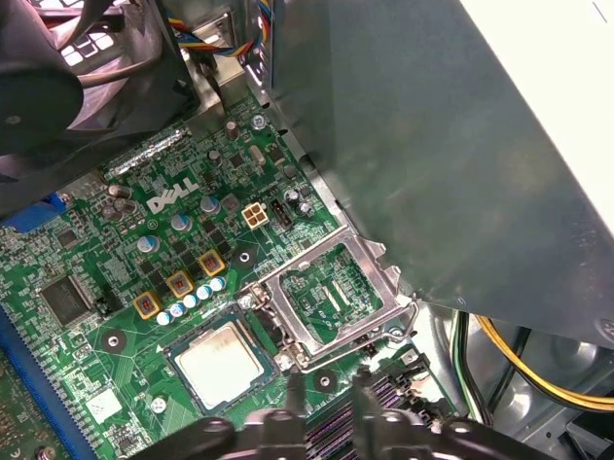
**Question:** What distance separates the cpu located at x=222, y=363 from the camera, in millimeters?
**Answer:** 185

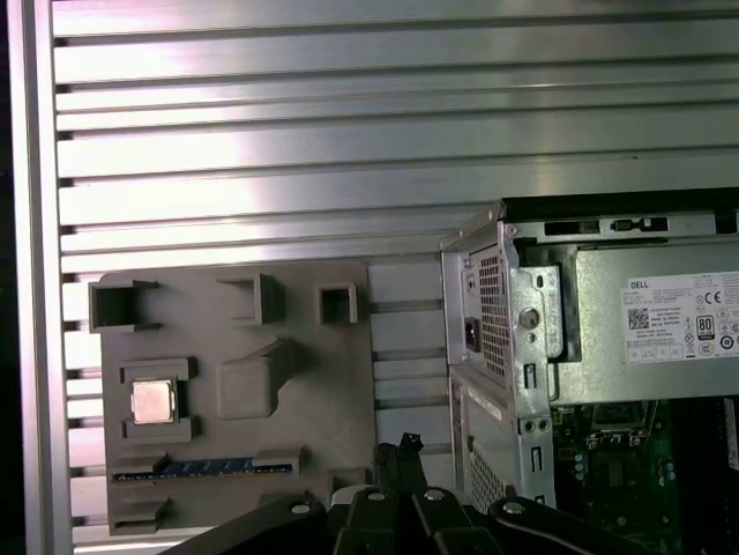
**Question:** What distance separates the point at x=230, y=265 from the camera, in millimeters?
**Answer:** 382

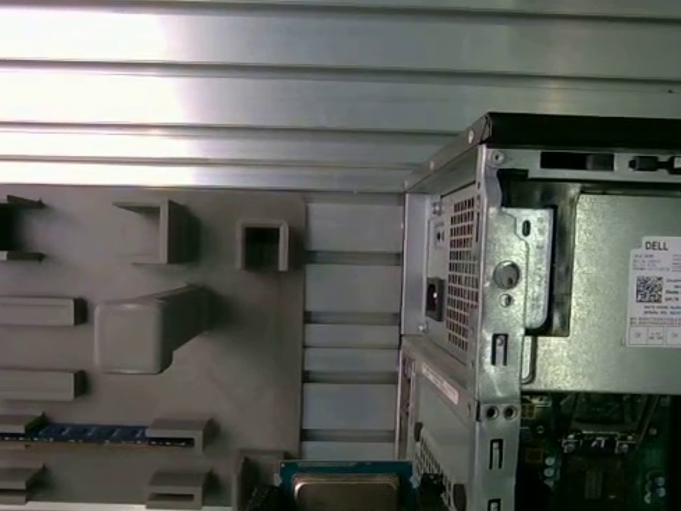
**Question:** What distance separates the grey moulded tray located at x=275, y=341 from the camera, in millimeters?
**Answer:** 358

